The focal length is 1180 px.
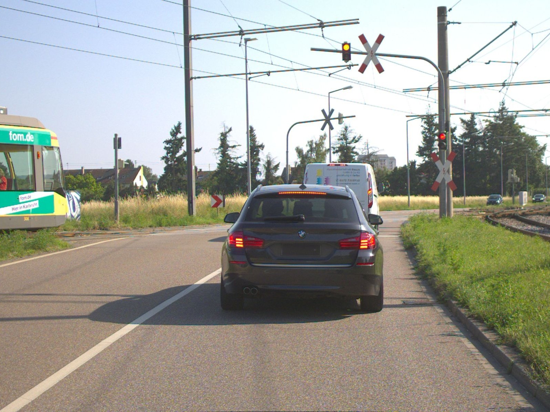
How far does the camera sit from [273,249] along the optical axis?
12.5 meters

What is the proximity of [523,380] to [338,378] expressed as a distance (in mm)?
1435

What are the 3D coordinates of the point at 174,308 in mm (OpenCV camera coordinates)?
(-1187, 1213, 13968)

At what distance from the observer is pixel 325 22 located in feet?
147

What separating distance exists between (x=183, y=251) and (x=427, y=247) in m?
5.00

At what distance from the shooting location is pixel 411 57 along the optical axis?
122 ft

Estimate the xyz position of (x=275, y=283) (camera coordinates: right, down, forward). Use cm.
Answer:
(1, 82, 1256)

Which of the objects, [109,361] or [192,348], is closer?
[109,361]

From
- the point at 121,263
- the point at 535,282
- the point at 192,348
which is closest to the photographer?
the point at 192,348

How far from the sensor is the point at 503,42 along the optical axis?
132ft

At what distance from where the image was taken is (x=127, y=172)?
41.4 metres

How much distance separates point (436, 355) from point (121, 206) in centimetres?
3595

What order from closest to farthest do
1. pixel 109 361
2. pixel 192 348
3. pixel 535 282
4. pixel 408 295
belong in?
pixel 109 361
pixel 192 348
pixel 535 282
pixel 408 295

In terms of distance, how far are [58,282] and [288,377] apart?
27.9ft

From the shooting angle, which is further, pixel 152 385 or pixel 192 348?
pixel 192 348

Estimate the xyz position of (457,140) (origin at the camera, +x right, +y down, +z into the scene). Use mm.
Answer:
(5712, -2041, 36802)

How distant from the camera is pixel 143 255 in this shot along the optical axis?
2293 centimetres

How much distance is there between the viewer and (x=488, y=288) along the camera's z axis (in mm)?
13838

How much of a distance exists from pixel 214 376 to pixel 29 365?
1.68 metres

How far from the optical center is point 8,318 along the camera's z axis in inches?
508

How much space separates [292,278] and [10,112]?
20500mm

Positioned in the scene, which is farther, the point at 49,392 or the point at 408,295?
the point at 408,295

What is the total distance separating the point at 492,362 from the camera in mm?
9985
